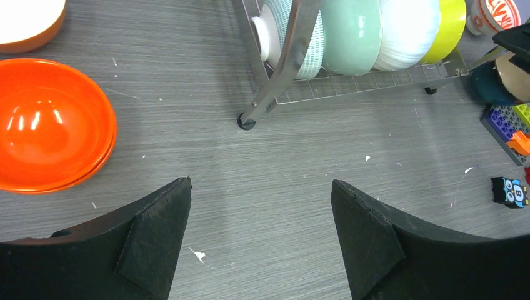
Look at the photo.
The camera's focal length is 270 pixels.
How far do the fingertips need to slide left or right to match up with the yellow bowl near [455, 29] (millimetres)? 246 millimetres to the right to line up with the yellow bowl near [455, 29].
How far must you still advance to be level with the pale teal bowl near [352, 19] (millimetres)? Roughly 212 millimetres.
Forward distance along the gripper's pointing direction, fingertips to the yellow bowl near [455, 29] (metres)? 0.256 metres more.
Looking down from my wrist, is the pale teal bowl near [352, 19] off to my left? no
